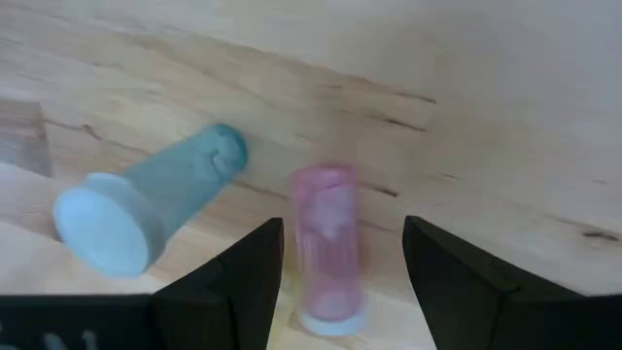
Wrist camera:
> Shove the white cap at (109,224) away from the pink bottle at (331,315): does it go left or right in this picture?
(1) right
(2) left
2
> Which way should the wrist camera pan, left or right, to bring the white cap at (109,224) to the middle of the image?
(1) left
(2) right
1
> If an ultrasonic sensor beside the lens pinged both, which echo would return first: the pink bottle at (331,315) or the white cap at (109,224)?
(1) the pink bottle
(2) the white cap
2
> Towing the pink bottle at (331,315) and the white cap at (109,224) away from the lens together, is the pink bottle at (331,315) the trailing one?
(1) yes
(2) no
2
